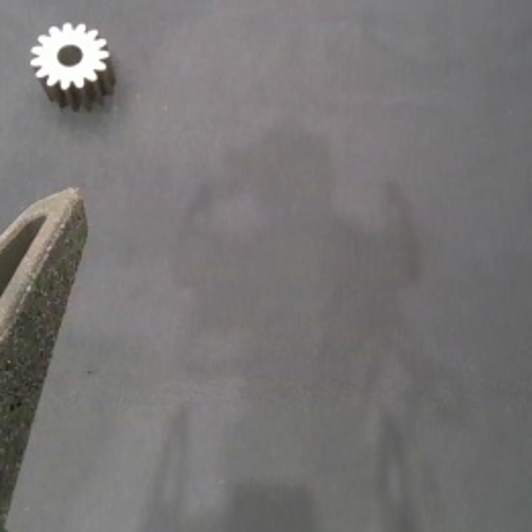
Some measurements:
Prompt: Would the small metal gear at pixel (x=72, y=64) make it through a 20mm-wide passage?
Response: Nope.

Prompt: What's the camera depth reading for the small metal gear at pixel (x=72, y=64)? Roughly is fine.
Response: 377mm.

